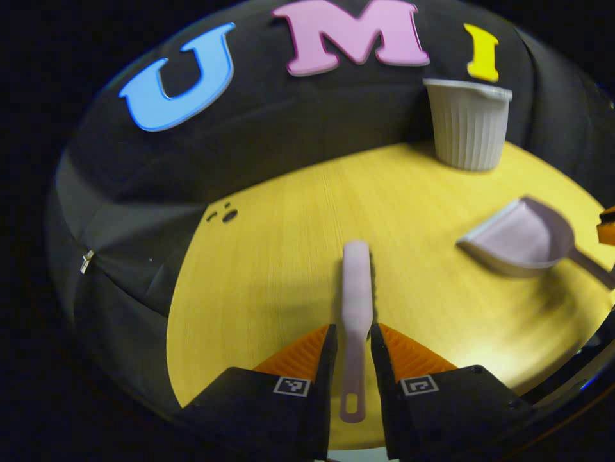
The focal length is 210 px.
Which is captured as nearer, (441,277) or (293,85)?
(441,277)

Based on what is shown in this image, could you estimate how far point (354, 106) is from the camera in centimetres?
42.8

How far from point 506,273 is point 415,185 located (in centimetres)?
28.7

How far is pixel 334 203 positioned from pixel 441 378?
410 millimetres

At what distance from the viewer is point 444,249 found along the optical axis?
26.3cm

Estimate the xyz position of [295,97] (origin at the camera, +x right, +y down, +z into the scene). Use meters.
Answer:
(-0.050, -0.375, 0.411)

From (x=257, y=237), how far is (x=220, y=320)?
212 mm

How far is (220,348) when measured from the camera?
0.883 feet

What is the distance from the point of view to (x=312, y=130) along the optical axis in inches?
19.16

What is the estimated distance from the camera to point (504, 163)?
346 millimetres

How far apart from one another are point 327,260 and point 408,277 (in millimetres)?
134

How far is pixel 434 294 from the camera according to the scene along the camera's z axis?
0.728 ft

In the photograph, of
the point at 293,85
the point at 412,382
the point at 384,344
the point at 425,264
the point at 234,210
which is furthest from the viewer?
the point at 234,210

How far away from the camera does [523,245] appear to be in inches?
7.62

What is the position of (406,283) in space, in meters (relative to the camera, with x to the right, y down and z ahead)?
(0.135, 0.083, 0.252)

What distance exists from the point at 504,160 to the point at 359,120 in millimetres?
459

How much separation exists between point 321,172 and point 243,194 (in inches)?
10.32

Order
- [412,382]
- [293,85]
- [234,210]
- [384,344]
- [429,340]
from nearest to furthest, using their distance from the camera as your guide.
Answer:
[412,382] < [384,344] < [429,340] < [293,85] < [234,210]

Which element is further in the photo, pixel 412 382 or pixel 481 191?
pixel 481 191

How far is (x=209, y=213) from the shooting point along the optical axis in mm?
626

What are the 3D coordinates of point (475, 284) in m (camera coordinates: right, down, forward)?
(0.226, 0.085, 0.202)

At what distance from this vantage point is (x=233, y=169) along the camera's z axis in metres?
0.567
